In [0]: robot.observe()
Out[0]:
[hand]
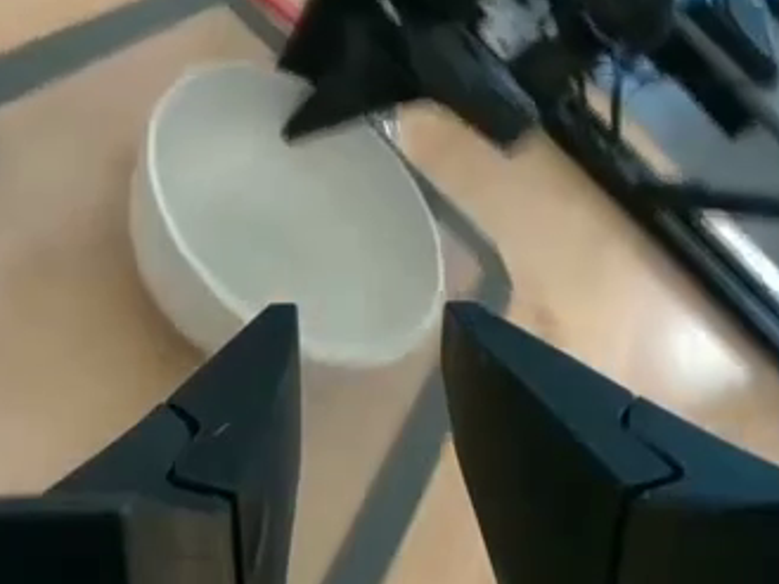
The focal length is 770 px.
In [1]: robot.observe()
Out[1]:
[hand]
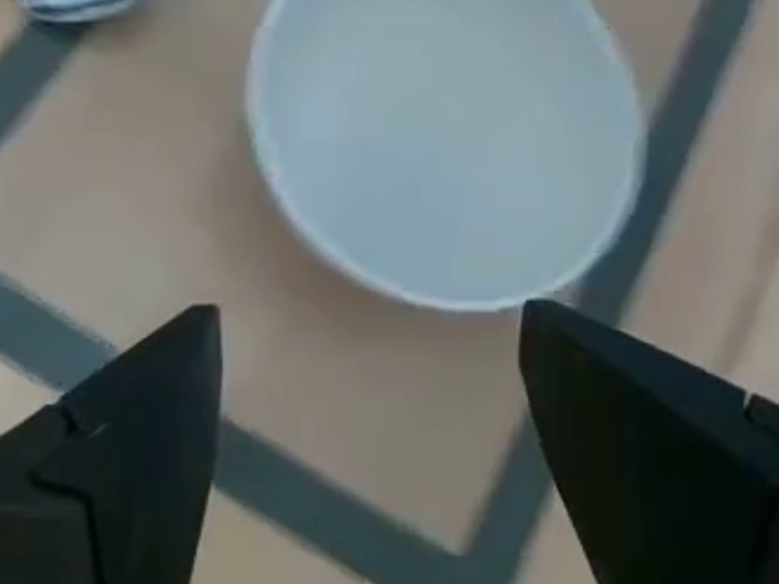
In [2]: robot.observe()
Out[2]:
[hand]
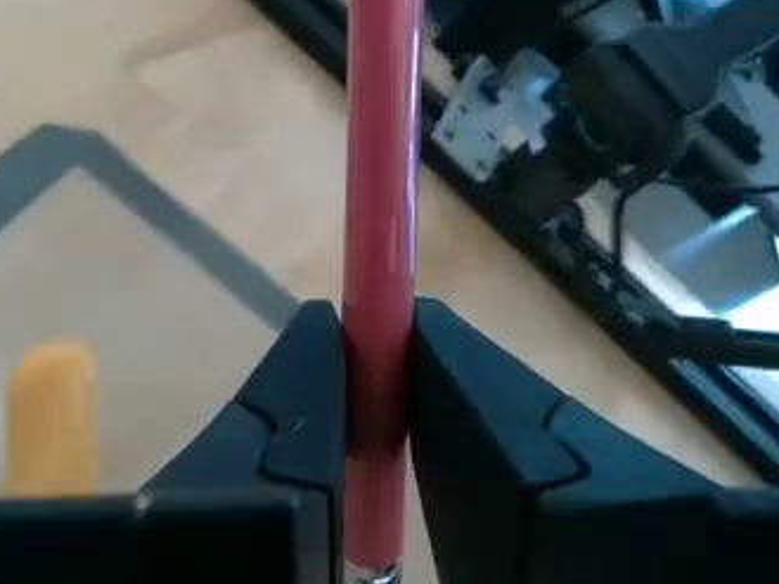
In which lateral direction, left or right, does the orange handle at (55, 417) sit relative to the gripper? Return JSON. {"result": "left"}
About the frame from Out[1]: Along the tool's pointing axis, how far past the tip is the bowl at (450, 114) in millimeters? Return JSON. {"result_mm": 237}
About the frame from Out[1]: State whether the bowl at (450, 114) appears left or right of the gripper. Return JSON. {"result": "right"}
